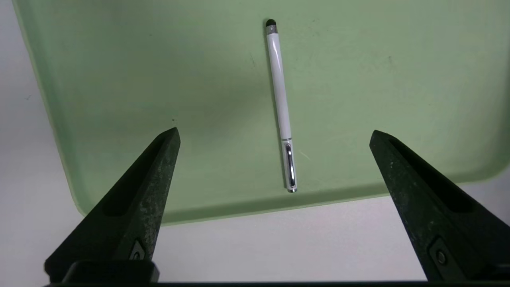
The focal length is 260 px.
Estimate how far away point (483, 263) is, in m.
0.06
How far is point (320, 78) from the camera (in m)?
0.21
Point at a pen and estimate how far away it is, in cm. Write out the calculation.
Position in the image: (282, 107)
Endpoints: (270, 19), (292, 192)
Apparent size = sqrt((292 - 270)^2 + (192 - 19)^2) = 174 px
True size ≈ 13.9 cm
Depth = focal length * true size / apparent size = 260 * 13.9 / 174 = 20.8 cm
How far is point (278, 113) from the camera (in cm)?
20.6
